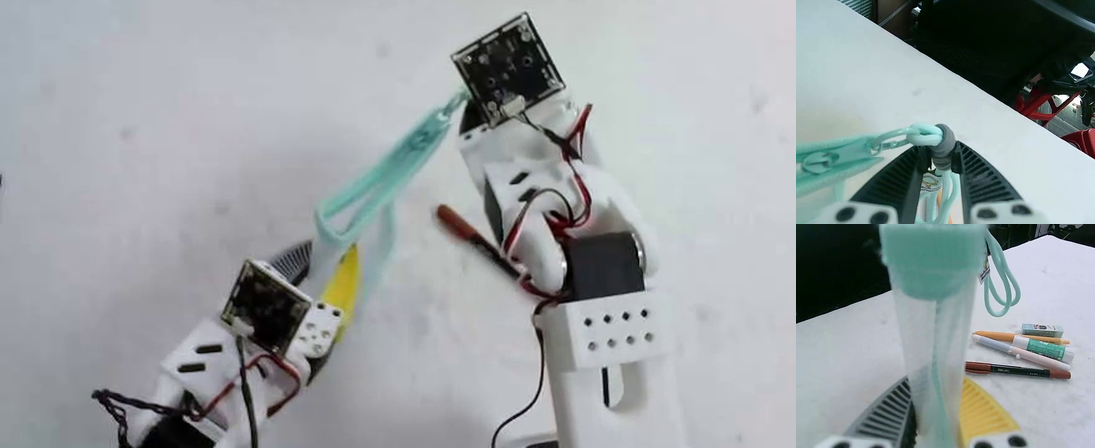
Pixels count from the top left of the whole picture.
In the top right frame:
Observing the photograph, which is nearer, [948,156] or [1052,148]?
[948,156]

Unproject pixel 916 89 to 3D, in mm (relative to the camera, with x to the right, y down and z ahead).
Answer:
(-60, -41, 381)

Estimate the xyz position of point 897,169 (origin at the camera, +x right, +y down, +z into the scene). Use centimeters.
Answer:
(-2.6, 2.8, 10.4)

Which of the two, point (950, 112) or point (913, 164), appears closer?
point (913, 164)

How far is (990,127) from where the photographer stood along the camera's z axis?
0.382 metres

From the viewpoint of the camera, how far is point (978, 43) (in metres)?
0.572

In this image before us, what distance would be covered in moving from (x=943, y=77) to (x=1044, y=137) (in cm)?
22.4

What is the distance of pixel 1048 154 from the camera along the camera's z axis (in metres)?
0.386

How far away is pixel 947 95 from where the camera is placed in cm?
39.4

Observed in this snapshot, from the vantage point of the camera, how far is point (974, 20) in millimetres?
525

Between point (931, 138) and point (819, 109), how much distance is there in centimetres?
25.4

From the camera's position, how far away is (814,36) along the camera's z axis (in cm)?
37.5

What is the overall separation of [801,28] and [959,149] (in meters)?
0.408

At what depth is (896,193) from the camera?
87mm

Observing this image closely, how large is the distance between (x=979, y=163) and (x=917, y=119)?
0.246m

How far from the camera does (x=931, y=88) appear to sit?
39.3 cm

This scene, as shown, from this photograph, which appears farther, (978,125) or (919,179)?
(978,125)
